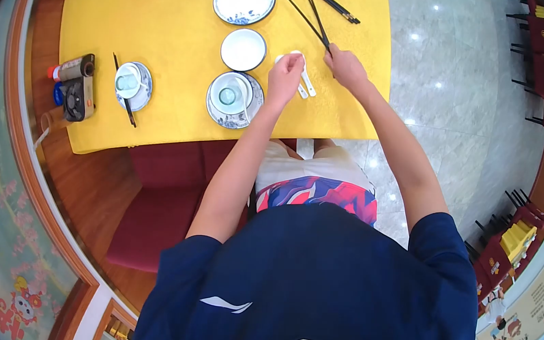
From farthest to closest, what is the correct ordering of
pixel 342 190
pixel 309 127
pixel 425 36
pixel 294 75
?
pixel 425 36
pixel 309 127
pixel 342 190
pixel 294 75

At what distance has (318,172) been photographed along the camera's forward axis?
57.6cm

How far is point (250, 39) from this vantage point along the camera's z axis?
443 millimetres

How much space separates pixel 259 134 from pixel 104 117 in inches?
24.64

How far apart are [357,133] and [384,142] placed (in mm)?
221

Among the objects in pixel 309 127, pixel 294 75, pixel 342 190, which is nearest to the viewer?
pixel 294 75

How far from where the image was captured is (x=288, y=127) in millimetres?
591

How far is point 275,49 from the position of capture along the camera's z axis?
1.635ft

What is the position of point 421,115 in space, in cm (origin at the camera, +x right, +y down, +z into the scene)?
(109.9, -40.9, 121.6)

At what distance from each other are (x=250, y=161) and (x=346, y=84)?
0.882 ft

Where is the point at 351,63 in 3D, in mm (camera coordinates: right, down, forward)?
(176, -238, 400)

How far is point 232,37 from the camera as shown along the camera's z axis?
1.449 ft

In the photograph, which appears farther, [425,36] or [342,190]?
[425,36]

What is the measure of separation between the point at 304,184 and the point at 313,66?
0.32 m

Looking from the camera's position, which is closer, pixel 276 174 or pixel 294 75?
pixel 294 75

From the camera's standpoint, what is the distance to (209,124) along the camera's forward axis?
1.957 feet

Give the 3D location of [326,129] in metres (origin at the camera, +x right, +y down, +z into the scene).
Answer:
(0.158, -0.117, 0.589)

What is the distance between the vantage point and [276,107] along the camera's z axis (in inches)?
15.81

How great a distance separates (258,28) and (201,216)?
19.01 inches

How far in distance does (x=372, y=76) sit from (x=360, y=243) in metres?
0.47

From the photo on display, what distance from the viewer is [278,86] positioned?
0.40 meters

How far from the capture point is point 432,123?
1.25 meters

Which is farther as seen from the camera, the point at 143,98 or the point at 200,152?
the point at 200,152
